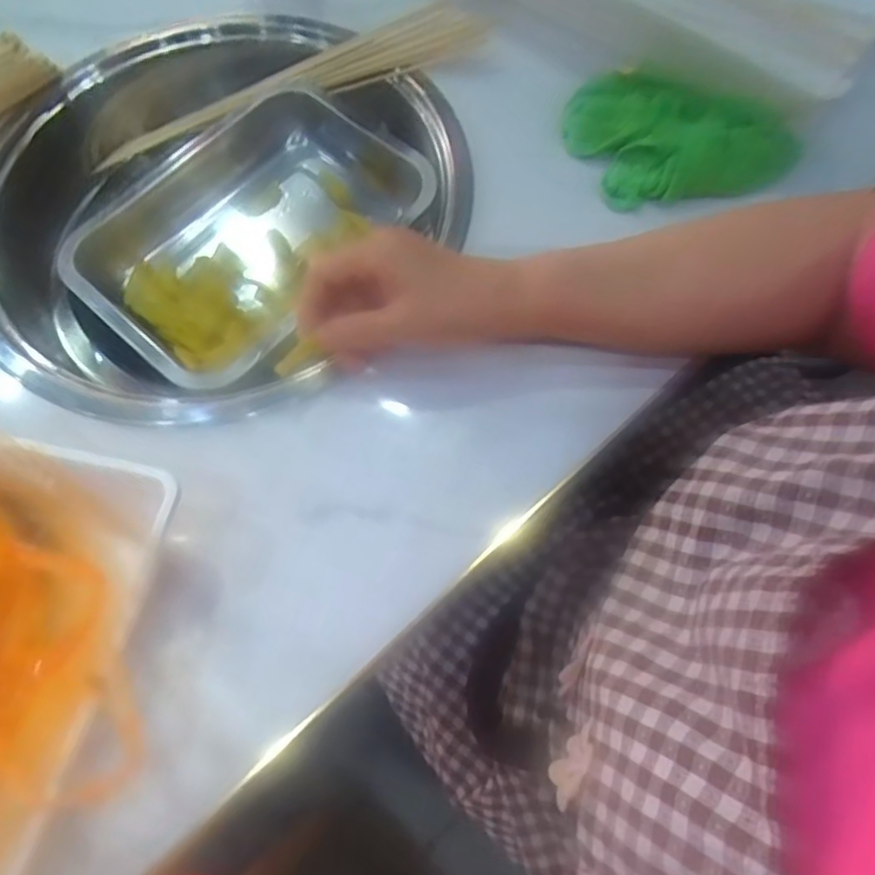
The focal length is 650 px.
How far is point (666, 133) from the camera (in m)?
0.484
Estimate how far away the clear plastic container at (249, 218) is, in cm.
52.9
